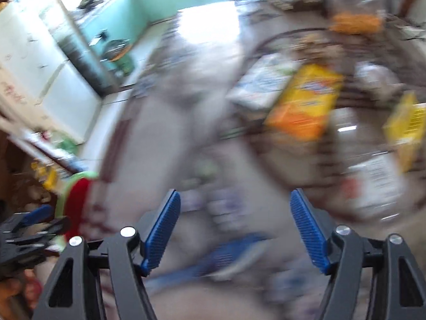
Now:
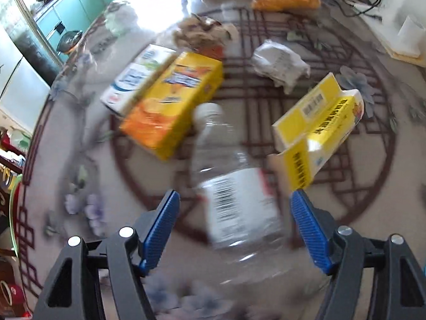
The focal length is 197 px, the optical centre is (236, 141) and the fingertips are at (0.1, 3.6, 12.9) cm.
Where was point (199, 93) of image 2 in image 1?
[333, 99]
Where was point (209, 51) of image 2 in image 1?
[324, 66]
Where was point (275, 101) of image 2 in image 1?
[371, 110]
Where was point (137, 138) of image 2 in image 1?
[288, 133]
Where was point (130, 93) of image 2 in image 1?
[271, 93]
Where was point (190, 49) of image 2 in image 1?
[311, 62]
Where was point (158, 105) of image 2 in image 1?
[304, 106]
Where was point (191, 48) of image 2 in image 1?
[310, 61]
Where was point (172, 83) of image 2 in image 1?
[310, 89]
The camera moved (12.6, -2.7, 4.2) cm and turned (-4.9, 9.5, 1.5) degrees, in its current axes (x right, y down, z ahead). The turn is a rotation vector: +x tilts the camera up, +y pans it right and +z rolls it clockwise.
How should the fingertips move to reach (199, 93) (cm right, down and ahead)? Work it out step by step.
Same point in image 1: (333, 99)
Lens distortion: too large to triangulate
Depth by eye ≈ 20.8 cm
Right of the camera ≈ -4.0 cm
Down from the camera ≈ -5.2 cm
Offset = (right, down, depth) - fingertips = (-4.0, -5.2, 20.8) - (0.1, 3.6, 12.9) = (-4.1, -8.8, 7.9) cm
Between the fingers? no
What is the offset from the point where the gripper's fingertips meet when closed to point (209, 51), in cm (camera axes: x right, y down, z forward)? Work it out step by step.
Same point in image 1: (324, 66)
Lens distortion: too large to triangulate
Depth by eye ≈ 24.4 cm
Right of the camera ≈ -3.6 cm
Down from the camera ≈ -12.0 cm
Offset = (right, down, depth) - fingertips = (-3.6, -12.0, 24.4) - (0.1, 3.6, 12.9) = (-3.7, -15.6, 11.5) cm
Between the fingers? no
